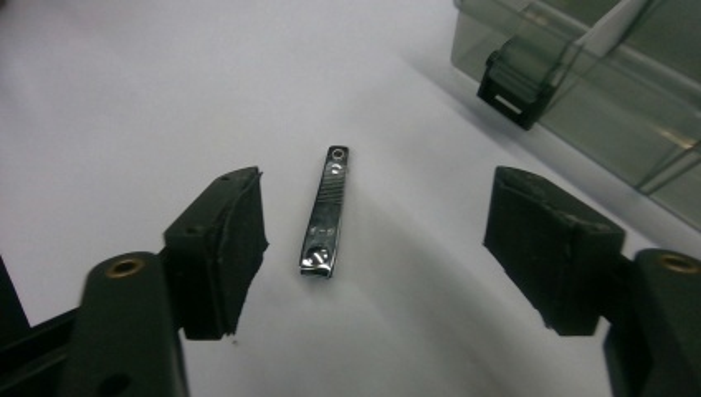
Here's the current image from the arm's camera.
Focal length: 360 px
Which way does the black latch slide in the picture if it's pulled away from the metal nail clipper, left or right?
right
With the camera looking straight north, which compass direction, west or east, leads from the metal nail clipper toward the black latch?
east
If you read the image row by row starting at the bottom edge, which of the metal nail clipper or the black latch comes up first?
the metal nail clipper
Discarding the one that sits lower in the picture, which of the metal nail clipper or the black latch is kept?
the black latch
